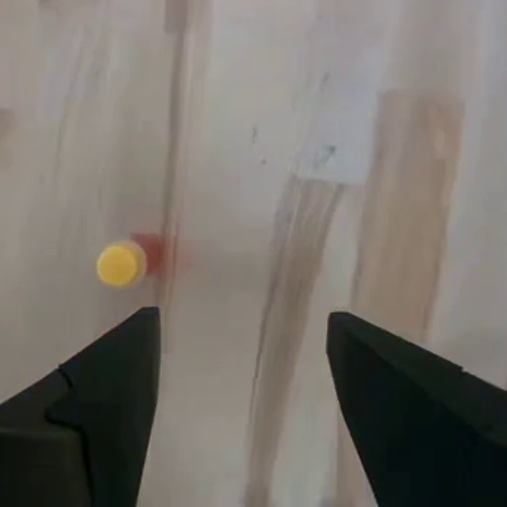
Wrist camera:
the yellow cap depth from viewpoint	0.184 metres
the yellow cap breadth	0.018 metres
